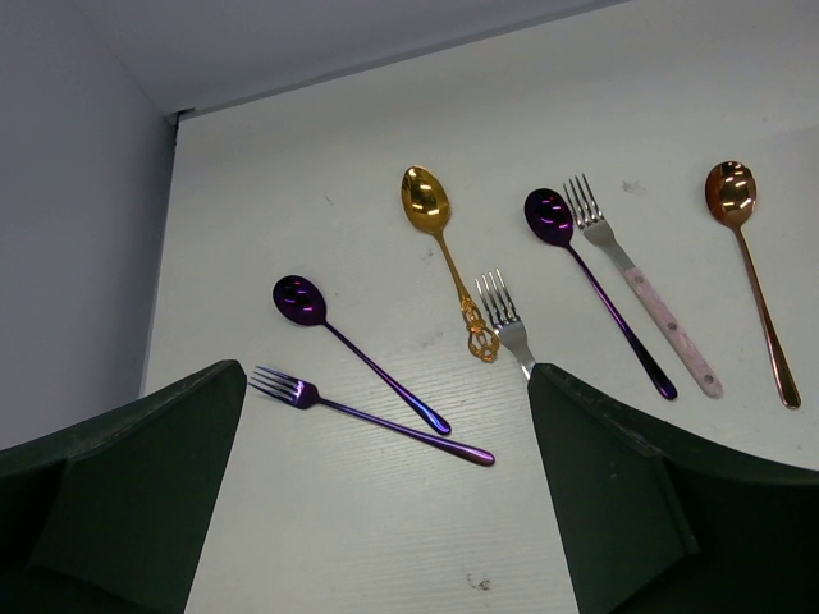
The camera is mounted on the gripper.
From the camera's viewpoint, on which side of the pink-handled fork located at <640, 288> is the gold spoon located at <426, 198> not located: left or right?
right
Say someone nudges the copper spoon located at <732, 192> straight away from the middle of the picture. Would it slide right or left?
right
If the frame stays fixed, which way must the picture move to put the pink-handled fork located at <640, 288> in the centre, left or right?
left
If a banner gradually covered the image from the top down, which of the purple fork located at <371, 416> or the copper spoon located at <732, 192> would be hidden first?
the copper spoon
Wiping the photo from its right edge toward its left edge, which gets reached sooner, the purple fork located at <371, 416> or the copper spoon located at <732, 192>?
the copper spoon
